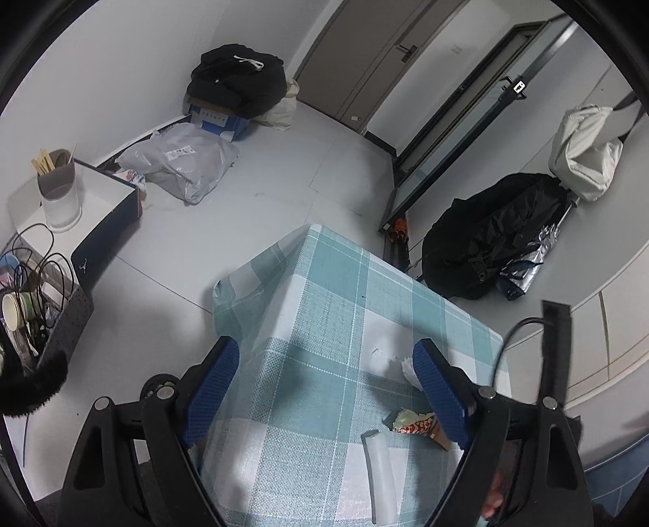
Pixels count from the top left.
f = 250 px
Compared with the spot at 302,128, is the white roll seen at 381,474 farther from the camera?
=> Nope.
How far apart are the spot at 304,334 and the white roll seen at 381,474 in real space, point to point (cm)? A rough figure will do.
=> Roughly 15 centimetres.
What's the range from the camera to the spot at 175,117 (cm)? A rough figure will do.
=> Roughly 80 centimetres.
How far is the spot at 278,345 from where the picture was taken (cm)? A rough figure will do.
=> Roughly 19 centimetres.
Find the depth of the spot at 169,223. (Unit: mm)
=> Roughly 656 millimetres.
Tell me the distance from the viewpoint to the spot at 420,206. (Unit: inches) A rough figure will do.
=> Roughly 46 inches.
